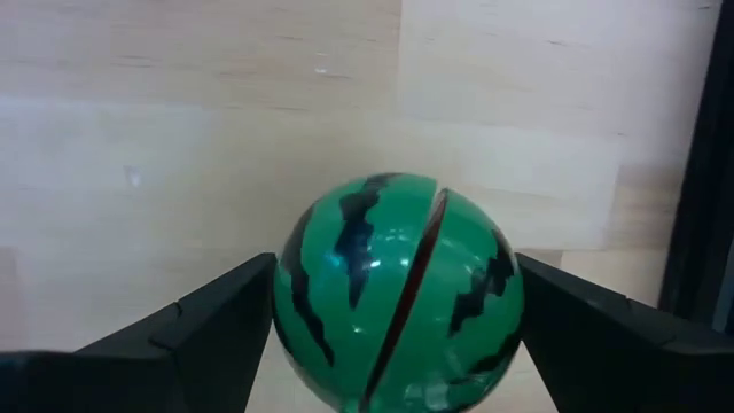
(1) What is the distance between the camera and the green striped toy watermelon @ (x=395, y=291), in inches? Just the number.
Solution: 2.9
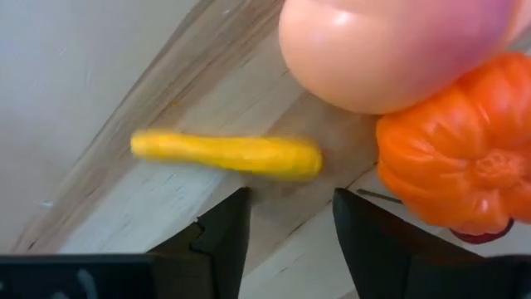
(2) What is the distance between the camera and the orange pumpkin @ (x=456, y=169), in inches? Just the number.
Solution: 2.6
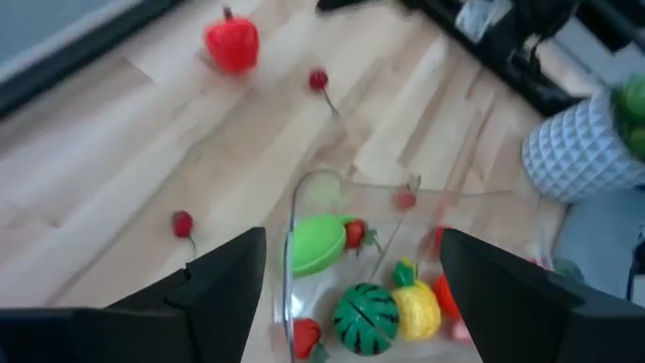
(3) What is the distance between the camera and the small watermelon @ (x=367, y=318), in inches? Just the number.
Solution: 10.9
